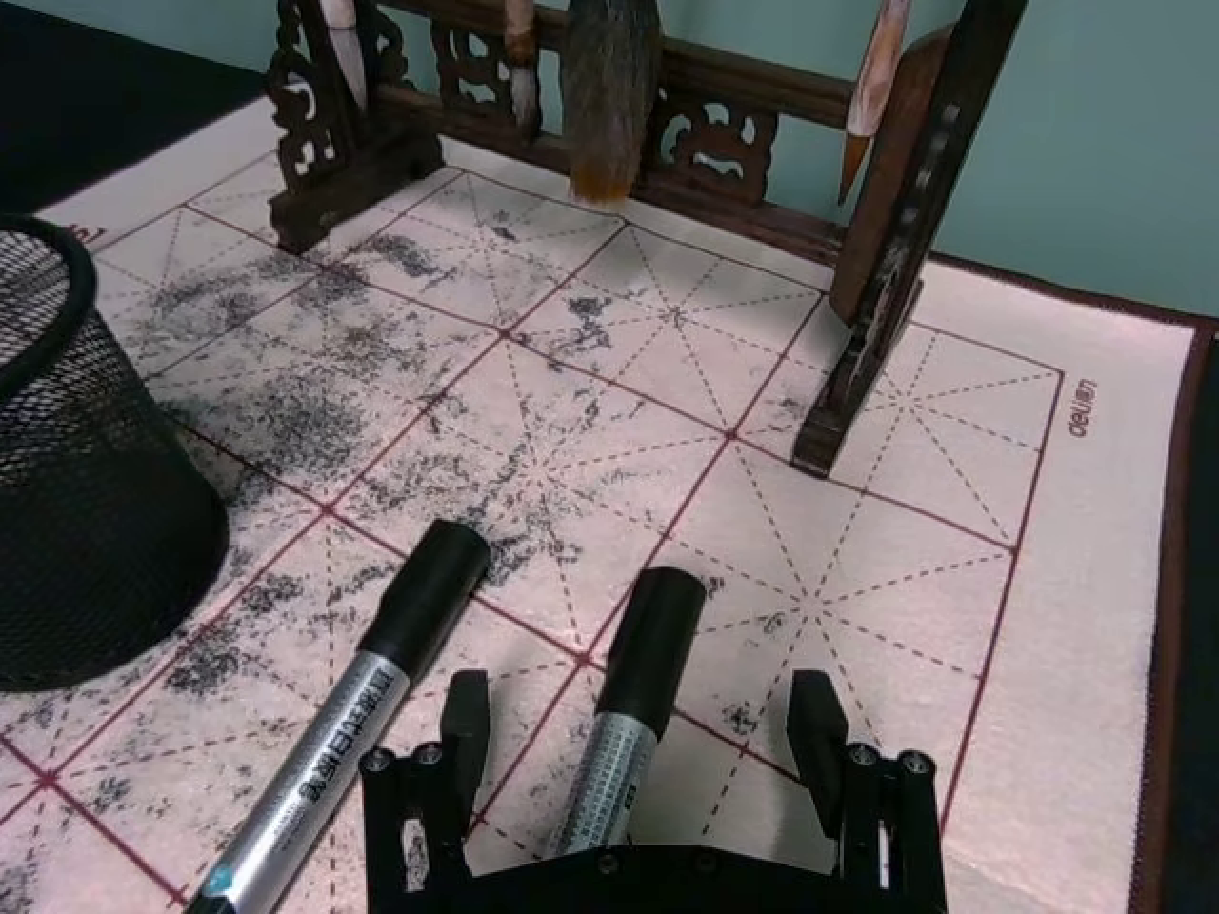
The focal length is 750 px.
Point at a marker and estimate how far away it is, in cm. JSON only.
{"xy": [650, 652], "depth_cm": 20.1}
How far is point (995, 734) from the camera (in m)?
0.200
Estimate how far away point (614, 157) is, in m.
0.249
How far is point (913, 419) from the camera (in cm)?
27.7
